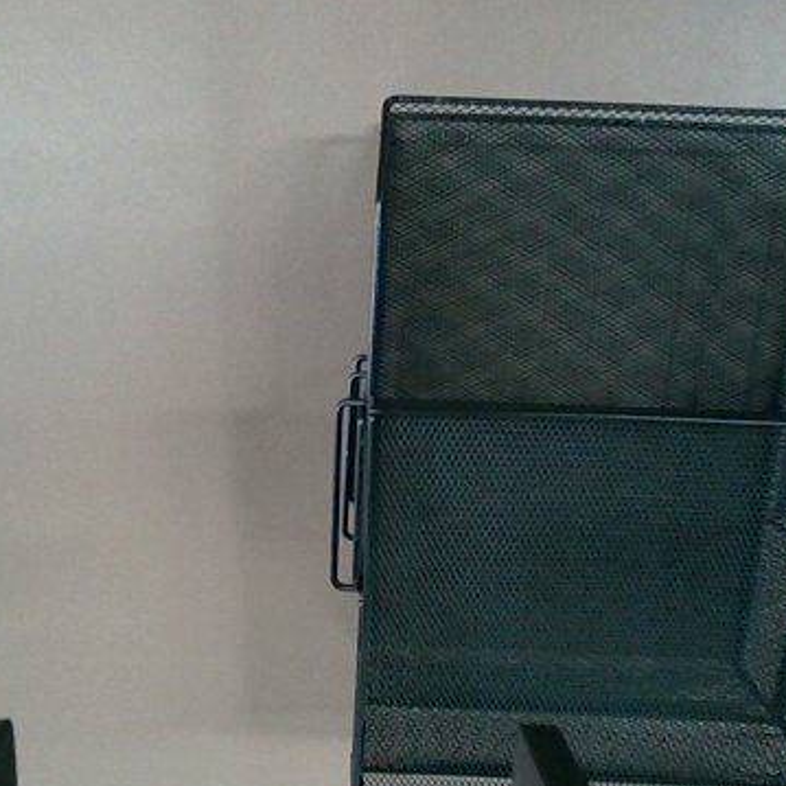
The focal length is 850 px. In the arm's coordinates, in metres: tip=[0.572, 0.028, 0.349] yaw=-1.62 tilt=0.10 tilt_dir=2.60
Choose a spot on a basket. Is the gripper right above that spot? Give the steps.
Basket: at (627, 301)
Spot straight below the gripper: (334, 414)
Error right in the picture: about 0.169 m
Error up in the picture: about 0.065 m
Picture right, in the arm's axes = (cos(yaw), sin(yaw)) = (cos(-1.62), sin(-1.62)) = (-0.049, -0.999)
Picture up, in the arm's axes = (-sin(yaw), cos(yaw)) = (0.999, -0.049)
Move = error right * picture right + error up * picture up = 0.169 * (-0.049, -0.999) + 0.065 * (0.999, -0.049) = (0.057, -0.172) m
New position = tip + move = (0.572, 0.028) + (0.057, -0.172) = (0.629, -0.144) m
Distance to move = sqrt(0.057^2 + (-0.172)^2) = 0.181 m
Lined up (within 0.02 m)? 0.181 >= 0.02, so no
